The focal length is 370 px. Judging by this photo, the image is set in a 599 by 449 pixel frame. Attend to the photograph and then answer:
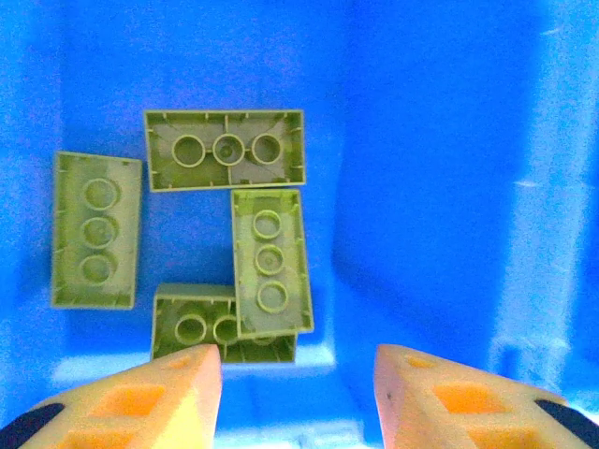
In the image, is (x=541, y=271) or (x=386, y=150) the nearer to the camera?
(x=541, y=271)

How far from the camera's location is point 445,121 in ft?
0.384

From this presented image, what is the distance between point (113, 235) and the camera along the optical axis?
6.09 inches

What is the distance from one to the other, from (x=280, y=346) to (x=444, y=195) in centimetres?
10.1

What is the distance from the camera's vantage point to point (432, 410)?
0.061 meters

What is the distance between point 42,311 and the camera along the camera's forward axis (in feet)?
0.476

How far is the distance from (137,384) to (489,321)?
0.285ft

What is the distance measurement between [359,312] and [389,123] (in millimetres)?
84

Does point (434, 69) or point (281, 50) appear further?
point (281, 50)

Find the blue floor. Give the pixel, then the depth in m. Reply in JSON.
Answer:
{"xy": [440, 187], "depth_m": 0.119}

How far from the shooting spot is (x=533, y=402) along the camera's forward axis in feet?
0.204

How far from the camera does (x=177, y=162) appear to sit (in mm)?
148

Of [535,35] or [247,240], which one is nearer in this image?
[535,35]

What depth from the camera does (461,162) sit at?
11.0 centimetres

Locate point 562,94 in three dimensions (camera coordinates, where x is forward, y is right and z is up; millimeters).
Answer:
(88, 65, 32)

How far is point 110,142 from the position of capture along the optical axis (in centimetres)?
15.7

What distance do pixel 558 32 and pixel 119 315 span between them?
0.187 m

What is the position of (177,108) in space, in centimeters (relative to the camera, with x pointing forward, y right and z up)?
(16.3, -5.2, 5.2)
